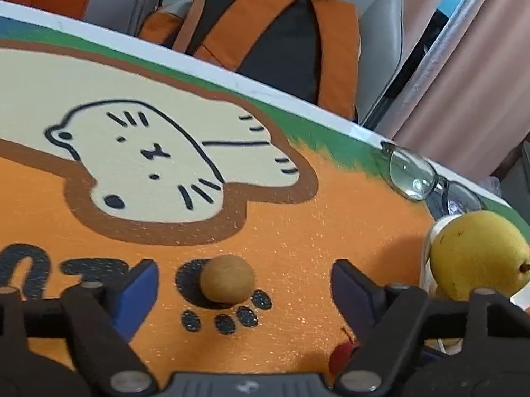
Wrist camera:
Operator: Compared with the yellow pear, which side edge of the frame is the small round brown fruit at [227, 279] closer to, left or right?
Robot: left
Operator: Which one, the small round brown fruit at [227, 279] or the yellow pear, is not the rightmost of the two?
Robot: the small round brown fruit
